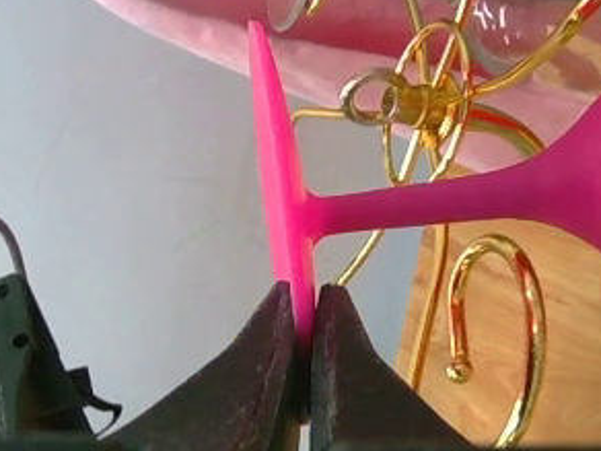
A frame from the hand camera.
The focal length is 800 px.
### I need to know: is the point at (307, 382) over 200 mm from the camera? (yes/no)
no

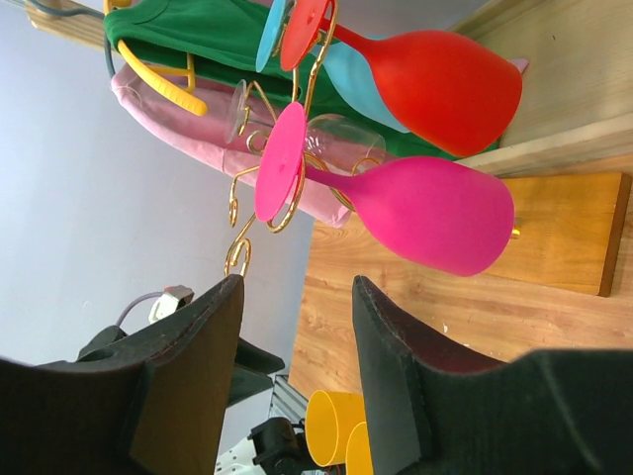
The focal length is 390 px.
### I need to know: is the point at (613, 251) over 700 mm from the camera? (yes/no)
no

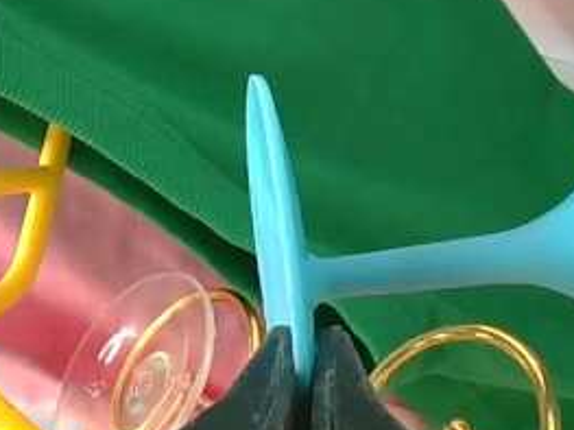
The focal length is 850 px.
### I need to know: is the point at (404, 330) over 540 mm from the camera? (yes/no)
no

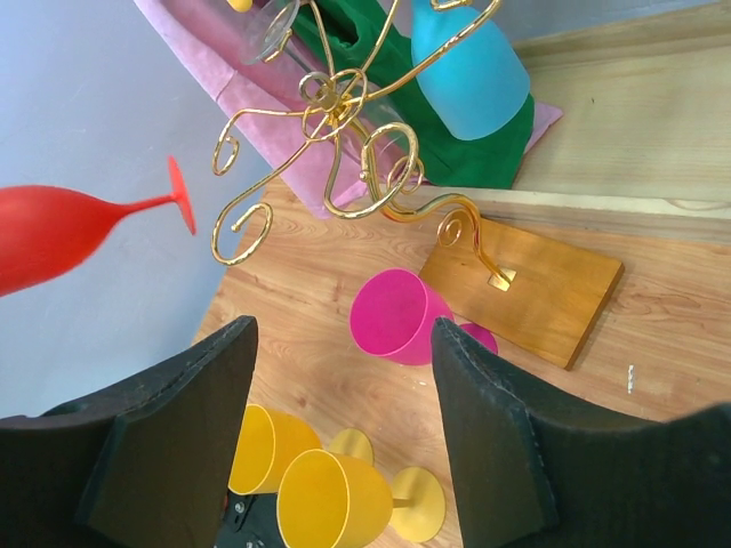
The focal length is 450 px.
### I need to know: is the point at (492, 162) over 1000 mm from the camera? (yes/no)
no

